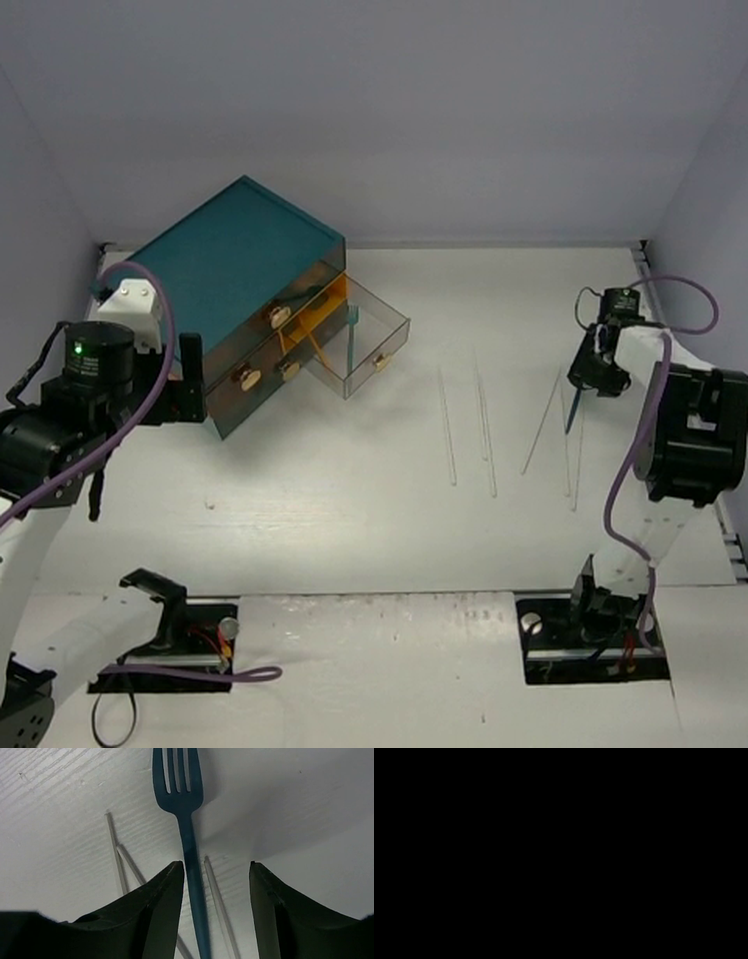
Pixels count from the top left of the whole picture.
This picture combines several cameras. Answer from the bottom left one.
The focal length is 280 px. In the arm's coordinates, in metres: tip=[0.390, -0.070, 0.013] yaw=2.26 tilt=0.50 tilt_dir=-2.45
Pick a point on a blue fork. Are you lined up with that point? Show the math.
Blue fork: at (181, 802)
Going straight down, the gripper lands at: (215, 860)
Error right in the picture ≈ -0.017 m
Error up in the picture ≈ 0.036 m
Picture right, in the arm's axes = (cos(yaw), sin(yaw)) = (cos(2.26), sin(2.26)) = (-0.636, 0.772)
Picture up, in the arm's axes = (-sin(yaw), cos(yaw)) = (-0.772, -0.636)
Move = error right · picture right + error up · picture up = -0.017 · (-0.636, 0.772) + 0.036 · (-0.772, -0.636) = (-0.017, -0.036) m
New position = tip + move = (0.390, -0.070) + (-0.017, -0.036) = (0.373, -0.106) m
Distance to move = √((-0.017)² + (-0.036)²) = 0.040 m
Lined up (within 0.02 m)? 0.040 ≥ 0.02, so no
